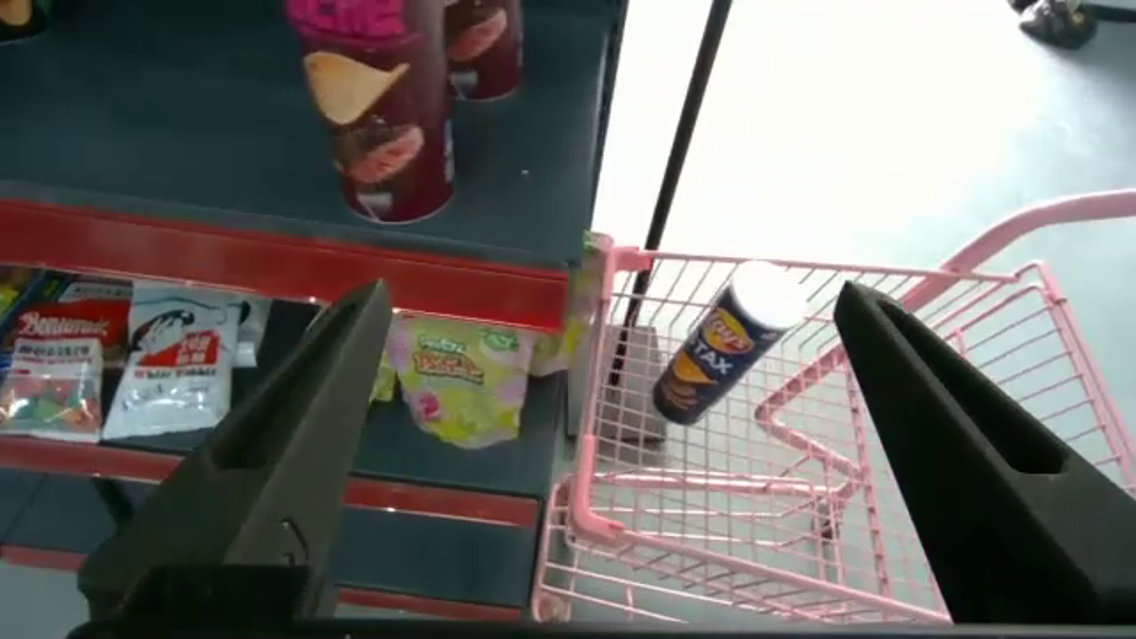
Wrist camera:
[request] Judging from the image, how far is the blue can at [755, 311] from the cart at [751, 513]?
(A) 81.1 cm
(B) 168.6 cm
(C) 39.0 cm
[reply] A
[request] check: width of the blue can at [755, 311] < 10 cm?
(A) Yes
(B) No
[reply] A
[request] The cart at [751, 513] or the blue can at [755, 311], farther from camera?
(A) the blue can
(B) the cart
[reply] B
